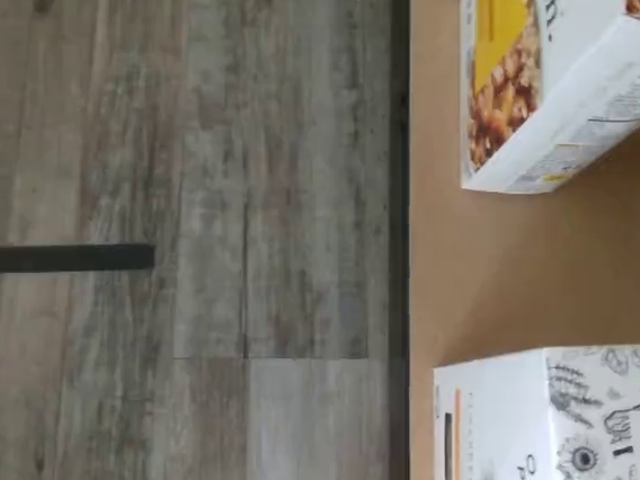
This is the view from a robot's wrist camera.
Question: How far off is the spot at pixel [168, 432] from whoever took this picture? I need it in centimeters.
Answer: 45.4 centimetres

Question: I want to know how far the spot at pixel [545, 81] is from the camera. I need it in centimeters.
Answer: 29.8 centimetres

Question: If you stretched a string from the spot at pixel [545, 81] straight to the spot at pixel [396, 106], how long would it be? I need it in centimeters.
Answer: 22.5 centimetres

